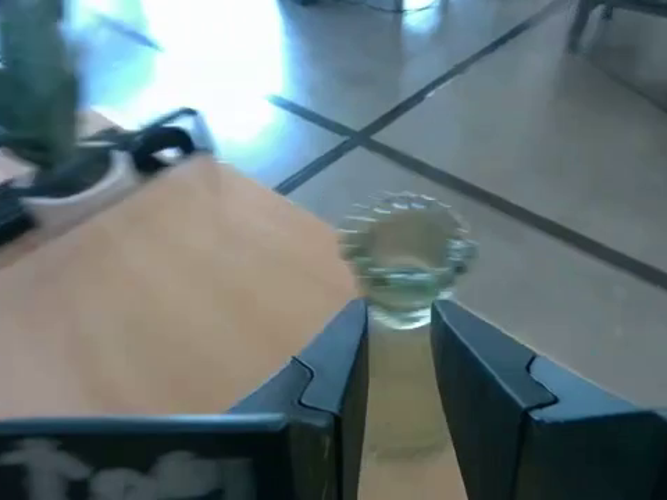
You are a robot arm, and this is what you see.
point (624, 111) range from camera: 2.1 m.
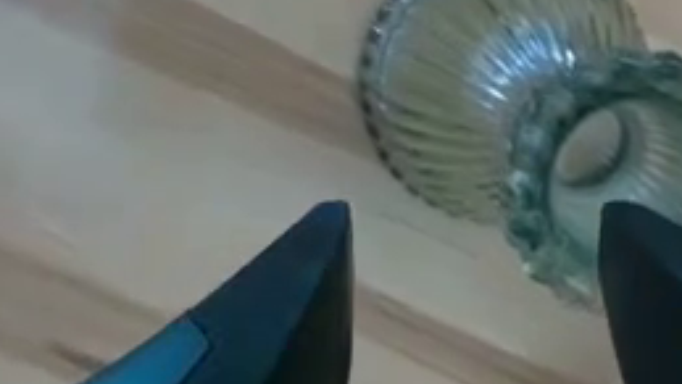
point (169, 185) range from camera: 0.2 m.
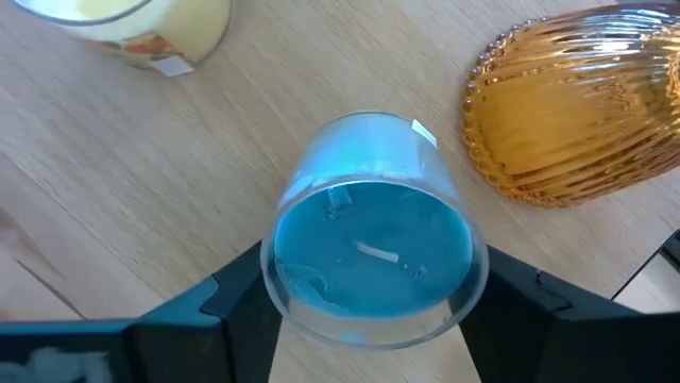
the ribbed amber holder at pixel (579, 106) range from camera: 0.1 m.
